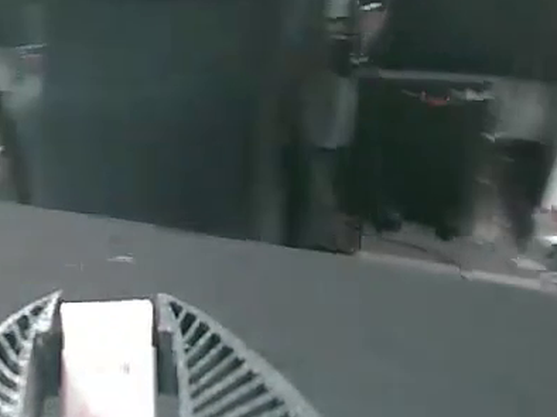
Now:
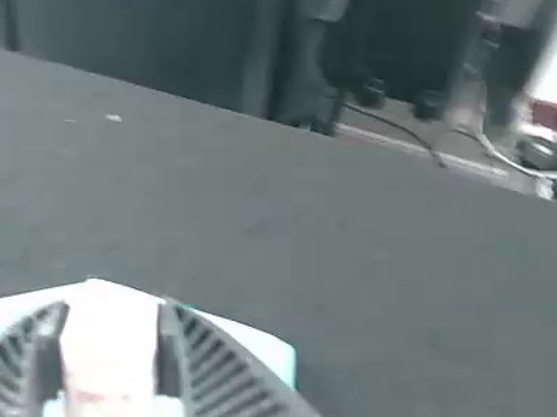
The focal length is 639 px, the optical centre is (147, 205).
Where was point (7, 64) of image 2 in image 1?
[12, 215]
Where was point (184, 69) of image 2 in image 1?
[194, 208]
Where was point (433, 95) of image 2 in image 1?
[451, 214]
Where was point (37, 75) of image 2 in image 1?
[42, 223]
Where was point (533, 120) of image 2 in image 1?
out of view
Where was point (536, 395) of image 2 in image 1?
out of view
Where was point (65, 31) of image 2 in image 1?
[75, 182]
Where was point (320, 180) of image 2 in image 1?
[343, 303]
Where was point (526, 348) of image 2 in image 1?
out of view
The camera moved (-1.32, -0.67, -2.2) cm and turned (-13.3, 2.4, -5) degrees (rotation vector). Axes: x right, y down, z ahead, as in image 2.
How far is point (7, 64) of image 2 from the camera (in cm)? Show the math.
Same point in image 1: (12, 215)
Lens distortion: small
Without the rotation = (12, 215) rotated by (13.3, -2.4, 5) degrees = (-14, 50)
Parallax in x = -14 - 7 = -21 px
Pixels from centre = -14 - 147 = -161 px
Depth = (focal length * move right - pixels from centre * move ahead) / parallax = (639 * (-1.32) - (-161) * (-2.2)) / (-21) = (-843.48 - 354.2) / (-21) = -1197.68 / (-21) = 57.0 cm
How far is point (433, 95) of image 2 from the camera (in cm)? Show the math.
Same point in image 1: (451, 214)
Lens distortion: small
Without the rotation = (451, 214) rotated by (13.3, -2.4, 5) degrees = (429, 91)
Parallax in x = 429 - 433 = -4 px, too small to triangulate
Depth ~ 164.2 cm
